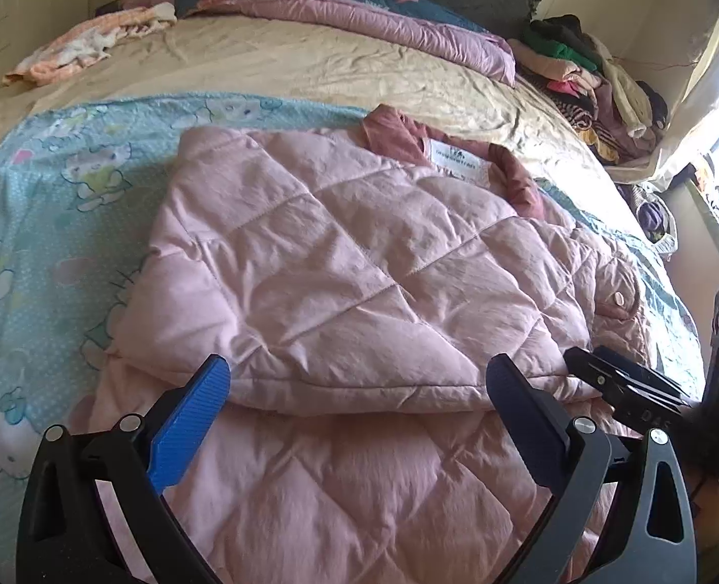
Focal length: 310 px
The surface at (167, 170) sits 233 millimeters from the camera.
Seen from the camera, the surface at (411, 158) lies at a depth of 271 millimeters.
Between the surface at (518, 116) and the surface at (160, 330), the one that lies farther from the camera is the surface at (518, 116).
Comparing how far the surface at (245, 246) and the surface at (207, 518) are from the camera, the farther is the surface at (245, 246).
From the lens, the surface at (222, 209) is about 157 millimeters away.
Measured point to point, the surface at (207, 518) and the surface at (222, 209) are 160 millimeters apart.
